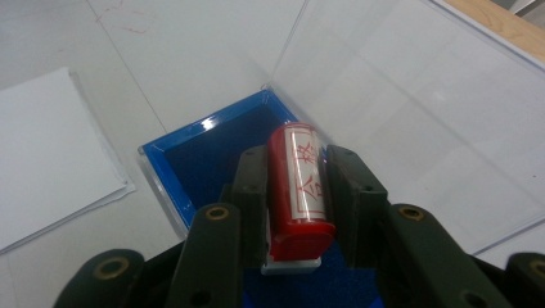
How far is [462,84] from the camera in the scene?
0.21 m

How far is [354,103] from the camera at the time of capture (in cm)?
19.8

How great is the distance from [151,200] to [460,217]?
173 mm

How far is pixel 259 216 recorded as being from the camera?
0.08m

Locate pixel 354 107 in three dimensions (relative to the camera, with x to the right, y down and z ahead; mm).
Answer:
(58, -33, 196)

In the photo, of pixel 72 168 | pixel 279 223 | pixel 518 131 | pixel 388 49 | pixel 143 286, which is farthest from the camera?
pixel 388 49

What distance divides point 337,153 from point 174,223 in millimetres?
94

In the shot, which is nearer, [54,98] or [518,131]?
[54,98]

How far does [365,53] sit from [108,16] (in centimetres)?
21.4

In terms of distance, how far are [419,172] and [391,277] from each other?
0.12 metres

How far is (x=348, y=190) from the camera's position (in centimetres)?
7.6

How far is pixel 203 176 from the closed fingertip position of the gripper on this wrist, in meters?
0.05

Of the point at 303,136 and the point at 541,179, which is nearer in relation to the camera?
the point at 303,136

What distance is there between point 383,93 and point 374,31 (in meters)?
0.07

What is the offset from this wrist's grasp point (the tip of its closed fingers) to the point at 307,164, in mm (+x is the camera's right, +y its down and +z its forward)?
(3, -3, -20)

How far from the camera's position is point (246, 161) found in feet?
0.31

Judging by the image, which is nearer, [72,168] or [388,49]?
[72,168]

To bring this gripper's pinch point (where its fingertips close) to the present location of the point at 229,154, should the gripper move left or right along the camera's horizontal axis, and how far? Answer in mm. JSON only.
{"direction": "left", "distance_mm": 32}

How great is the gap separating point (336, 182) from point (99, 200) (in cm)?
12.5

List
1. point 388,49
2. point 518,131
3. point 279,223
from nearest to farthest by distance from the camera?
point 279,223 < point 518,131 < point 388,49

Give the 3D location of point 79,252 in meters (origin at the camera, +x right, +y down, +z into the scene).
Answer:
(-0.092, 0.047, 0.133)

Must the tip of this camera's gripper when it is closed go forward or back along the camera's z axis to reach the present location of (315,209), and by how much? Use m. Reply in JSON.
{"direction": "back", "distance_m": 0.027}

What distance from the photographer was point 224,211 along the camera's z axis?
0.233ft

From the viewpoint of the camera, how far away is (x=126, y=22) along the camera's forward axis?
22.6 centimetres

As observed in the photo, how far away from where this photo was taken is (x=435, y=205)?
0.527ft

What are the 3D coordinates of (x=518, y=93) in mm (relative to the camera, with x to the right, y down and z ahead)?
(189, -47, 213)

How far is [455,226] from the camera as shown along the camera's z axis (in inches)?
6.10
